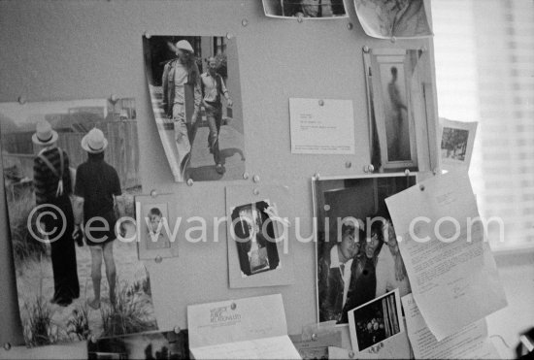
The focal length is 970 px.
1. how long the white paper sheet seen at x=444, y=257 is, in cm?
approx. 29.4 cm
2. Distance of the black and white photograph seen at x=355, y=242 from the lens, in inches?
approx. 73.8 in
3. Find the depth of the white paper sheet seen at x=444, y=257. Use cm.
approx. 192.3 cm
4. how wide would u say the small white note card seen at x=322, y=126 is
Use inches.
approx. 5.0 in
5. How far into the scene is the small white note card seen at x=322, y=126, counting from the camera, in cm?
approx. 186.2 cm
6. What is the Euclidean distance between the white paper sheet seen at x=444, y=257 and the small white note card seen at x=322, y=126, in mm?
approx. 358 mm
